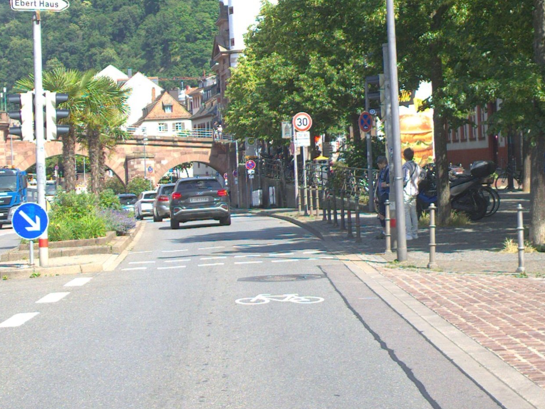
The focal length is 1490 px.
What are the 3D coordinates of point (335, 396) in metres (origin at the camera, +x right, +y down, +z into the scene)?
(0.42, 1.25, 9.89)

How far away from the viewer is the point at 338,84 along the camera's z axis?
5285 centimetres

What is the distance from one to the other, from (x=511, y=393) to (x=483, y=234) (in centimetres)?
1967

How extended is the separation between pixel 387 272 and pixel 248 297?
12.2 ft

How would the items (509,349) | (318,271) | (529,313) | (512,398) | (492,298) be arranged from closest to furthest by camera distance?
(512,398)
(509,349)
(529,313)
(492,298)
(318,271)

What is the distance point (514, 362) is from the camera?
1104 cm

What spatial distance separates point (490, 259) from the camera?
75.2 feet

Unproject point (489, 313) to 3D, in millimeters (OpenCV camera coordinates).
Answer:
(2138, 1064, 14756)

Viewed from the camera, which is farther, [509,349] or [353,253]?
[353,253]

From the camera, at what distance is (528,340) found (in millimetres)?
12374

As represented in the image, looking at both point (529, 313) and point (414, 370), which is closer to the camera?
point (414, 370)

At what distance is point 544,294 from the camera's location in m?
16.7

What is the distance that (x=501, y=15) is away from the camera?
79.2 ft

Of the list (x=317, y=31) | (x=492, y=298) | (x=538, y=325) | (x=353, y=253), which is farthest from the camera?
(x=317, y=31)

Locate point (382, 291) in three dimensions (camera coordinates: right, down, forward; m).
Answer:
(1.32, 1.04, 18.03)

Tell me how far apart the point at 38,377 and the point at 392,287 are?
316 inches

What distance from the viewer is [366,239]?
30.3 m

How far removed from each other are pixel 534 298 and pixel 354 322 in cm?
257

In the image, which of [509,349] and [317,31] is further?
[317,31]

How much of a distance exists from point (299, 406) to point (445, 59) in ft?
74.4

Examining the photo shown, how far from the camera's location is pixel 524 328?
43.3 ft

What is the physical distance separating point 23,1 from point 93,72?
32.9 feet

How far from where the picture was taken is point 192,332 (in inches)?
550
